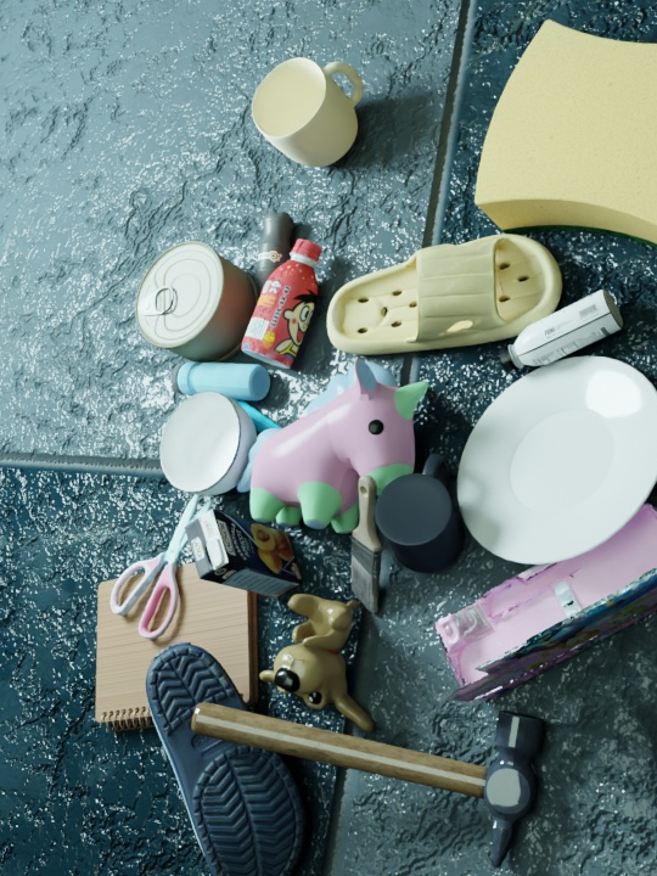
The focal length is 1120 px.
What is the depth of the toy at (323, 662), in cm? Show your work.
Opposite edges: (354, 598), (354, 724)
True span ~ 12.0 cm
Span in the image = 724 - 598 = 126 px
Depth = focal length * true span / span in the image = 1120 * 12.0 / 126 = 106.7 cm
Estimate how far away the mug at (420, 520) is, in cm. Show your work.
Opposite edges: (403, 475), (435, 572)
True span ~ 9.6 cm
Span in the image = sqrt((435 - 403)**2 + (572 - 475)**2) = 102 px
Depth = focal length * true span / span in the image = 1120 * 9.6 / 102 = 105.4 cm
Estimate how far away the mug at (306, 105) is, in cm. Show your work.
Opposite edges: (252, 98), (361, 97)
True span ~ 12.2 cm
Span in the image = sqrt((361 - 252)**2 + (98 - 97)**2) = 109 px
Depth = focal length * true span / span in the image = 1120 * 12.2 / 109 = 125.4 cm
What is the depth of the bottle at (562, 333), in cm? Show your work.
Opposite edges: (502, 362), (618, 306)
True span ~ 12.0 cm
Span in the image = sqrt((618 - 502)**2 + (362 - 306)**2) = 129 px
Depth = focal length * true span / span in the image = 1120 * 12.0 / 129 = 104.2 cm
